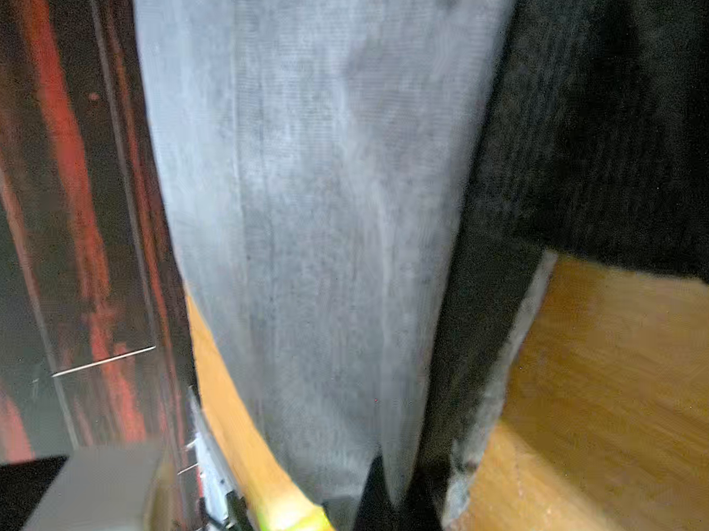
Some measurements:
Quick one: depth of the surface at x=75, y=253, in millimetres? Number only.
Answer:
502
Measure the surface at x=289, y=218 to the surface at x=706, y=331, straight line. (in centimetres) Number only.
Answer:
9.3
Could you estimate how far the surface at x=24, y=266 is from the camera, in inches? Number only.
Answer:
18.8
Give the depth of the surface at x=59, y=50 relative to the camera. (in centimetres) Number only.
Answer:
44.6
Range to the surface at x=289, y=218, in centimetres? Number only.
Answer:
10.1
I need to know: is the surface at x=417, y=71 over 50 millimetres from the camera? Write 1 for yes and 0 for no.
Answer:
1
